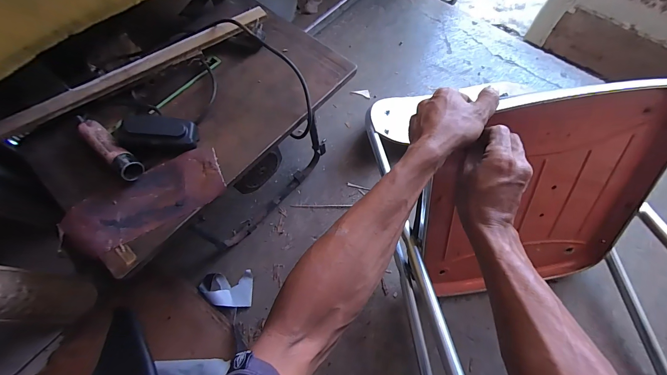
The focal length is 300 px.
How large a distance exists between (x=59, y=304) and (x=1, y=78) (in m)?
0.376

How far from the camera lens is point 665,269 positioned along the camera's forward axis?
0.611 m

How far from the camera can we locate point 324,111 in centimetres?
80.4

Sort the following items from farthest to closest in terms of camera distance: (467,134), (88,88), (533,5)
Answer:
1. (533,5)
2. (88,88)
3. (467,134)

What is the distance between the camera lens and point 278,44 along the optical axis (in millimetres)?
562

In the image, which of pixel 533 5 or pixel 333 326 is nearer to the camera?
pixel 333 326

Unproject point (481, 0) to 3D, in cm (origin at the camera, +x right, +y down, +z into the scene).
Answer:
(56.5, -71.3, 114.1)

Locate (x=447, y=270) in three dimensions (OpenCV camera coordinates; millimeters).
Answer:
(220, 160, 572)

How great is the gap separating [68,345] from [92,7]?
1.929 feet

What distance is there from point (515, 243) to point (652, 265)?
1.824 feet

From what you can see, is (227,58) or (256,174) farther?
(227,58)

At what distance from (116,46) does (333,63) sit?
1.582 feet

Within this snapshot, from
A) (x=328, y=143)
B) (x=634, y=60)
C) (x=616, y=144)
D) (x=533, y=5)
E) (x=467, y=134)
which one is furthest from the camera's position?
(x=533, y=5)

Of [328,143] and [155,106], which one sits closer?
[155,106]

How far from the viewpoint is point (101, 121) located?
0.504 m

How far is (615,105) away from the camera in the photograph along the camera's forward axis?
402 millimetres

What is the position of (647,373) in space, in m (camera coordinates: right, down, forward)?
(0.569, 0.338, 0.538)

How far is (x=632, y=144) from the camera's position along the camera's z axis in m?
0.443

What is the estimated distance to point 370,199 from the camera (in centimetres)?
30.9

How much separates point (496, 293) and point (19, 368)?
2.587ft

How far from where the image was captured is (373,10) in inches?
37.69

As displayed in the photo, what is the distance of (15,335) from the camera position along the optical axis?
1.712 feet

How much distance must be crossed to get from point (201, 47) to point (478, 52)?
2.446ft
